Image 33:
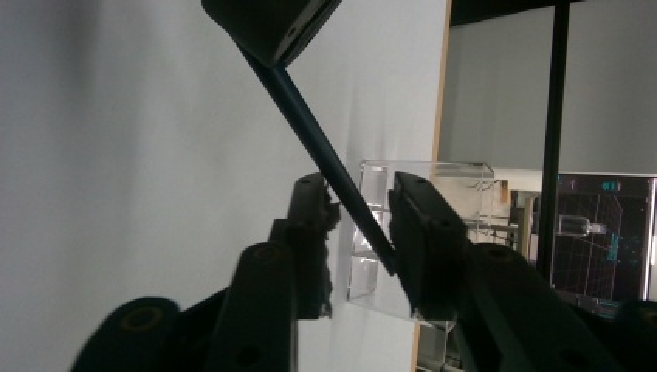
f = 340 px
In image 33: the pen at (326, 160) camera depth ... 3.6 inches
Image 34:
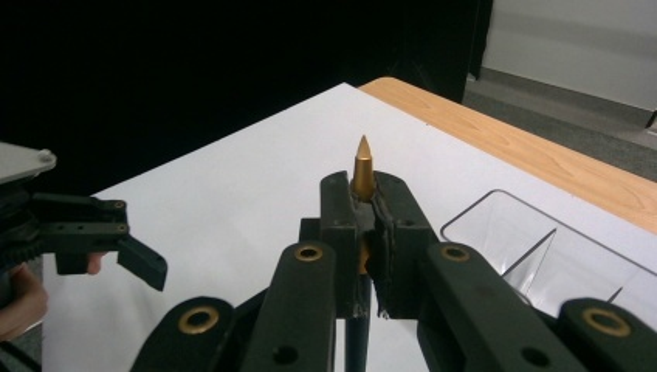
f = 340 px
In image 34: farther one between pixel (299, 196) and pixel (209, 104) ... pixel (209, 104)
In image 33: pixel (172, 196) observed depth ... 6.0 inches
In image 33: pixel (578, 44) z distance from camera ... 58.5 inches
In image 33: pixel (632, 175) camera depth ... 52.0 inches
